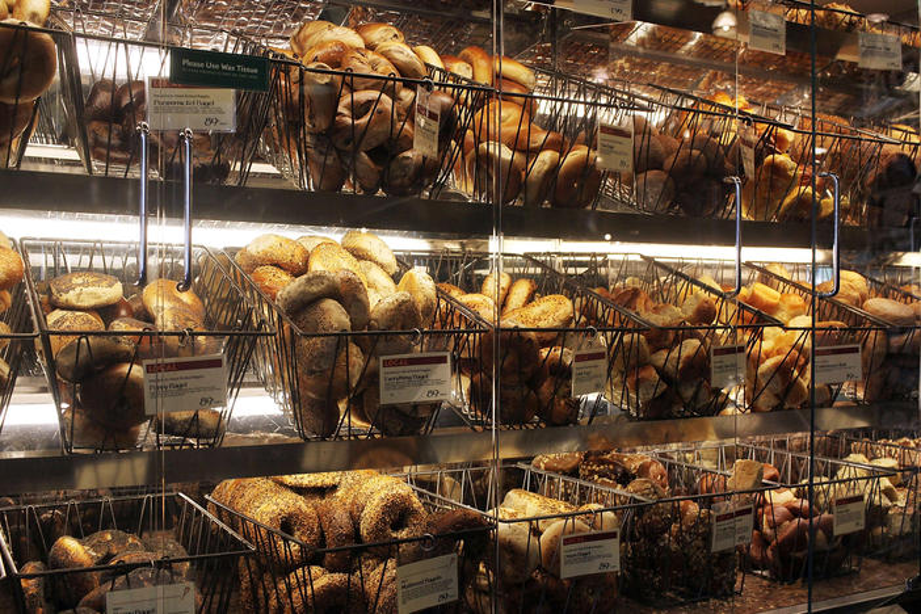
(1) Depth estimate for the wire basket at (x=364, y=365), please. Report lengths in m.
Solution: 1.69
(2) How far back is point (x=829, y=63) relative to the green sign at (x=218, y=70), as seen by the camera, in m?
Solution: 0.62
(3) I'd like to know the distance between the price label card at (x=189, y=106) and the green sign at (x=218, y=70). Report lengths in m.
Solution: 0.06
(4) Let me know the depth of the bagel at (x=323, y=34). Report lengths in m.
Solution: 1.81
